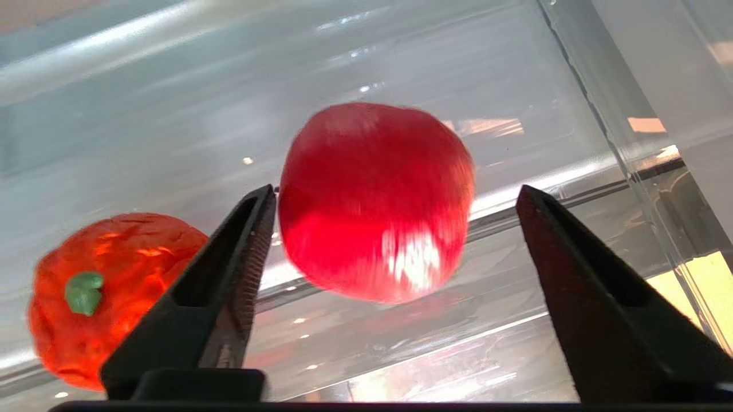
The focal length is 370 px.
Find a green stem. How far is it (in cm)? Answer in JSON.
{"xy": [83, 292], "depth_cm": 13.4}
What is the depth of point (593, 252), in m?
0.090
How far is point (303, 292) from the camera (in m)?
0.251
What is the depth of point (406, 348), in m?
0.239
